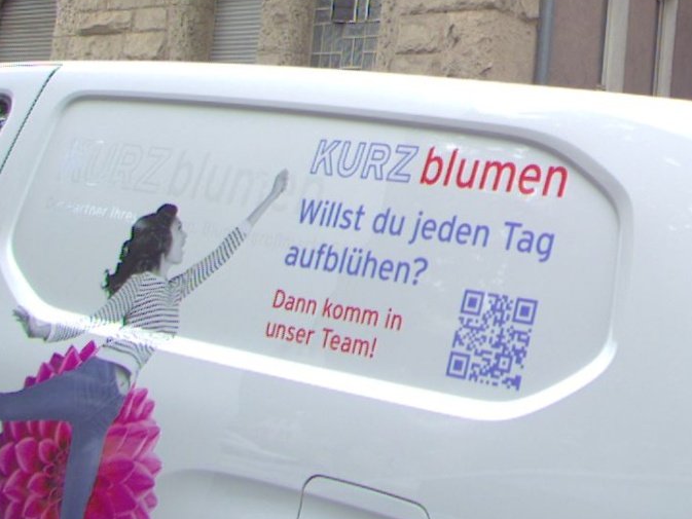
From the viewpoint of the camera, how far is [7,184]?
272 centimetres

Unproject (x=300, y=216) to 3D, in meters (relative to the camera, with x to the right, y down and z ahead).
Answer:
(-0.08, -0.08, 2.10)

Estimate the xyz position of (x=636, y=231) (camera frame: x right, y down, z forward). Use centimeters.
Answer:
(42, -4, 144)

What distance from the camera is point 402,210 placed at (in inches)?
73.4

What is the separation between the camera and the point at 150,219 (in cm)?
236

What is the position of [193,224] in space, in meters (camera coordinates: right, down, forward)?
(-0.31, -0.08, 2.31)

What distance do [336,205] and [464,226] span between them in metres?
0.30

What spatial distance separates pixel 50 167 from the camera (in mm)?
2673

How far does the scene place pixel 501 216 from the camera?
67.5 inches

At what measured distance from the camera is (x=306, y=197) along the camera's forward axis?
2.13 meters

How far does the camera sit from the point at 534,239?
1632 millimetres

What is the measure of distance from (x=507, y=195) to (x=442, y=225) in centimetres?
13

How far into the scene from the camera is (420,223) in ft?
5.89

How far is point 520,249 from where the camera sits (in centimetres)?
174
